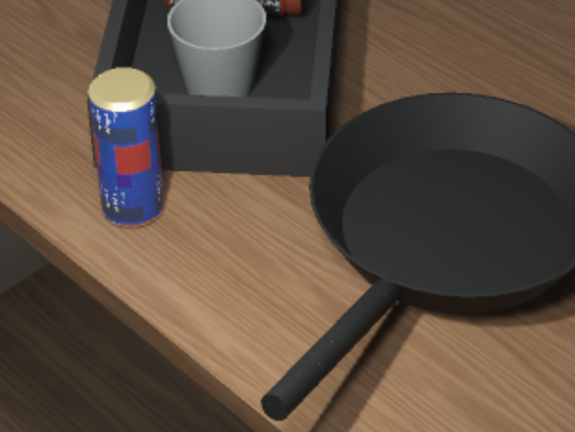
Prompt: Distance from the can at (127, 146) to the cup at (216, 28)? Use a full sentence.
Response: distance from the cup at (216, 28) to the can at (127, 146) is roughly 0.23 m

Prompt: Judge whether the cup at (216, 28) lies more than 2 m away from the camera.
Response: No.

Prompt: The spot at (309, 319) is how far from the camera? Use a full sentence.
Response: The spot at (309, 319) has a depth from the camera of 1.37 m.

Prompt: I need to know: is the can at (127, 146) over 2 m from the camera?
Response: No.

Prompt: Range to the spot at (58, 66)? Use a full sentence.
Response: As far as I can tell, the spot at (58, 66) is 1.60 m from the camera.

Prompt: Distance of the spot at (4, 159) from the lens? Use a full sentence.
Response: The range from the camera to the spot at (4, 159) is 1.51 m.

